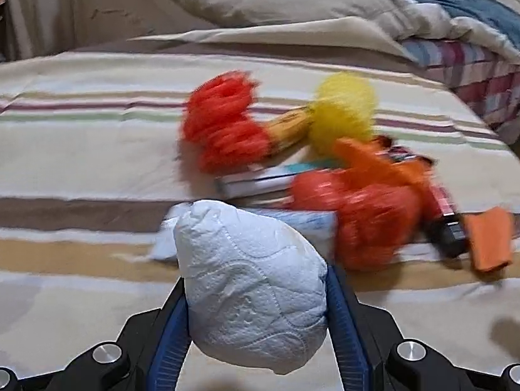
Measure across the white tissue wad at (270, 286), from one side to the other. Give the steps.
Physical size ~ 3.9 cm
Opposite edges: (184, 286), (324, 287)
Apparent size = sqrt((324 - 184)**2 + (287 - 286)**2) = 140 px
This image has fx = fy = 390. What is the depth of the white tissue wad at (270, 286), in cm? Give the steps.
Depth = focal length * physical size / apparent size = 390 * 3.9 / 140 = 10.9 cm
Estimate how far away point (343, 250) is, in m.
0.196
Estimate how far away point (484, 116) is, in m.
1.033
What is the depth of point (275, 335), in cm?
9.9
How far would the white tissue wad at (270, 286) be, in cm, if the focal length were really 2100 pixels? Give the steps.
Depth = focal length * physical size / apparent size = 2100 * 3.9 / 140 = 58.5 cm
